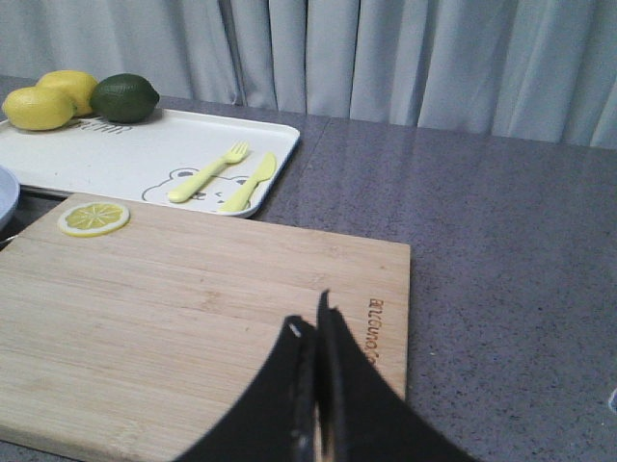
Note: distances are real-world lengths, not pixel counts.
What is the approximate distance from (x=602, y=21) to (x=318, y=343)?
2.385 feet

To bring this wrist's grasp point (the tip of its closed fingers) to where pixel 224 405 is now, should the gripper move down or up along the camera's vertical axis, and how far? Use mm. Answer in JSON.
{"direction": "down", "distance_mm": 74}

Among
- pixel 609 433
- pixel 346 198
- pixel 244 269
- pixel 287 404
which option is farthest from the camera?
pixel 346 198

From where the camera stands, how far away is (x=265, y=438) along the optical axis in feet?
0.218

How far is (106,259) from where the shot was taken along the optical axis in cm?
38.3

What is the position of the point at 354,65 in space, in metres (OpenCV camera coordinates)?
(0.075, -0.238, 0.734)

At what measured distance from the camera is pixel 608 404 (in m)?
0.308

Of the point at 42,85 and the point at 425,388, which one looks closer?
the point at 425,388

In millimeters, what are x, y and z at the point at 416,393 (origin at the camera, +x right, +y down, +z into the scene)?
(72, 112, 307)

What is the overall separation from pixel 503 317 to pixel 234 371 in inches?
8.54

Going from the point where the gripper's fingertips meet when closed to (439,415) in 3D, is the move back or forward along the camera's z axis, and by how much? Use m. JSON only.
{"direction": "forward", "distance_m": 0.178}

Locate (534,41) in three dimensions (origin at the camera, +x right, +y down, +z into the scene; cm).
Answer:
(31.3, -24.4, 65.5)

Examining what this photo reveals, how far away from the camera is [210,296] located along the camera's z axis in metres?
0.350

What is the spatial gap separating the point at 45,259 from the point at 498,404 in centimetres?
34.7

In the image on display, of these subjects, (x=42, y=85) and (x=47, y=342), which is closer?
(x=47, y=342)

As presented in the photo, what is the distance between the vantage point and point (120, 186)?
51.8 cm

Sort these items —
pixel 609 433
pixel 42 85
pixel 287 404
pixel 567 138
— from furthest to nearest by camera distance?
pixel 567 138 > pixel 42 85 > pixel 609 433 > pixel 287 404

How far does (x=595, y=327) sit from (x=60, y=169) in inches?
21.65

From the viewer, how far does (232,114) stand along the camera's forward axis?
76.4 centimetres

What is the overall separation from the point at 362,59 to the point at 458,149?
19.9cm

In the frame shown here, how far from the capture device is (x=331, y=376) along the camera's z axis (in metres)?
0.084

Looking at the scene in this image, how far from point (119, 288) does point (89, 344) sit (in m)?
0.056

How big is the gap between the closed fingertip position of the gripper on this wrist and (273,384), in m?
0.036

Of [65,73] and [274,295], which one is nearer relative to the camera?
[274,295]

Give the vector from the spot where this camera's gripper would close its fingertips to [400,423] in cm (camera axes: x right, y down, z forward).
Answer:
(1.1, -0.2, -4.7)

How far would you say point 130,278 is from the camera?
1.191 feet

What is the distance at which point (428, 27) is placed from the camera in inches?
27.08
